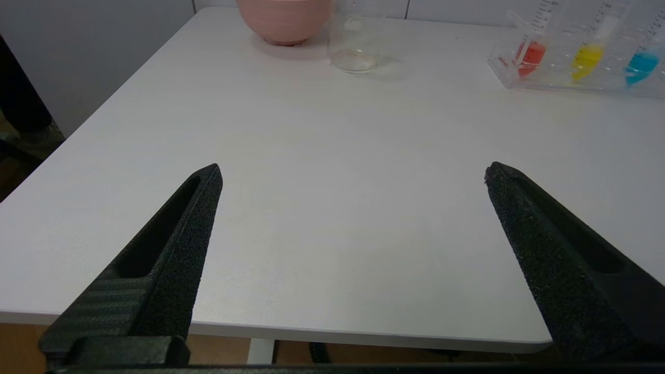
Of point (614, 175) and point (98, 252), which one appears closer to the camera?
point (98, 252)

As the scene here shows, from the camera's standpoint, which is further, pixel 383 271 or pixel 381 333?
pixel 383 271

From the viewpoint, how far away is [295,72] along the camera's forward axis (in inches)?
17.55

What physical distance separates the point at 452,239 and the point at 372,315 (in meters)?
0.093

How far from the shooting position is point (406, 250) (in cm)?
25.5

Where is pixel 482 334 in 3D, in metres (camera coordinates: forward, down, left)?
(0.212, 0.096, -0.098)

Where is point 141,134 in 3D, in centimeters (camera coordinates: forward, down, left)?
(34.2, -5.1, 19.3)

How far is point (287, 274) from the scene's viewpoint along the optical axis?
0.237 meters

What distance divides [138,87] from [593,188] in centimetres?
50.6

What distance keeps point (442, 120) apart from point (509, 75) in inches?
5.91

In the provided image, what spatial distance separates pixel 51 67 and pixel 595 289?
95.8 cm

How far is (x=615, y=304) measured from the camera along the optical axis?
66 mm

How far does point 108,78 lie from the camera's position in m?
0.736

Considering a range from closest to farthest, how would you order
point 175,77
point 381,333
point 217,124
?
point 381,333 → point 217,124 → point 175,77

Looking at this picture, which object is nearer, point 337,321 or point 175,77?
point 337,321

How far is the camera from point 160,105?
38.1 centimetres

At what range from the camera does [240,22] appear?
0.558 metres

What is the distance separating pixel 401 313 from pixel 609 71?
0.470 meters

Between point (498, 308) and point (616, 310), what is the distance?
18.0 centimetres

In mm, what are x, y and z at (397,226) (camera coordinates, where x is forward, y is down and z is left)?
(271, 34, -55)

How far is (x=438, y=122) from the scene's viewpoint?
0.378 m

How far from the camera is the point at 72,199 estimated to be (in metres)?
0.278

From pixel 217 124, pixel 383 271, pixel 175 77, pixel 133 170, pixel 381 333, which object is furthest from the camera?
pixel 175 77
